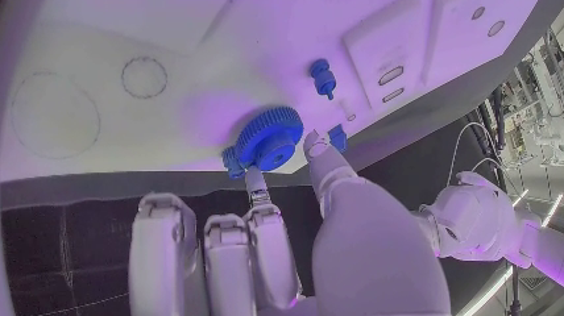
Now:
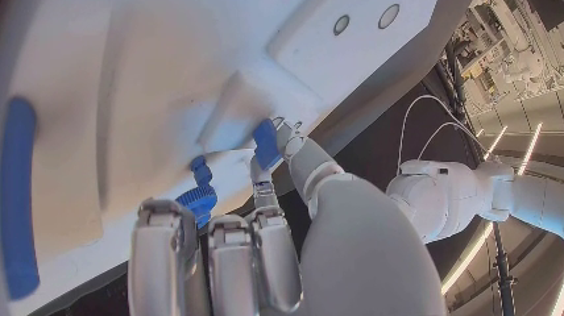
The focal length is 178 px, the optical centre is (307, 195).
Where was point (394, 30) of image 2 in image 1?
[488, 45]
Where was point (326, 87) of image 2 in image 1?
[435, 67]
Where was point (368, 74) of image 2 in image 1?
[452, 78]
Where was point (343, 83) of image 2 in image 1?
[440, 74]
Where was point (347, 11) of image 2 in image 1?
[484, 6]
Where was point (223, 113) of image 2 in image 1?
[386, 23]
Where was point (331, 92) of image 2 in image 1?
[431, 77]
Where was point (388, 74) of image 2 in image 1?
[458, 89]
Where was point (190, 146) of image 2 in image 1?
[335, 36]
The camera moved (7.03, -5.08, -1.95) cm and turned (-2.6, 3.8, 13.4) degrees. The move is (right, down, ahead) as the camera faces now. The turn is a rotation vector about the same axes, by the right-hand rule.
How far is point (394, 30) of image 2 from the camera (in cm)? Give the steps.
Match in image 1: (488, 45)
Lens distortion: too large to triangulate
Estimated depth ≈ 12.9 cm
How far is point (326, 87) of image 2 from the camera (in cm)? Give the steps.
Match in image 1: (435, 67)
Lens distortion: too large to triangulate
Estimated depth ≈ 14.9 cm
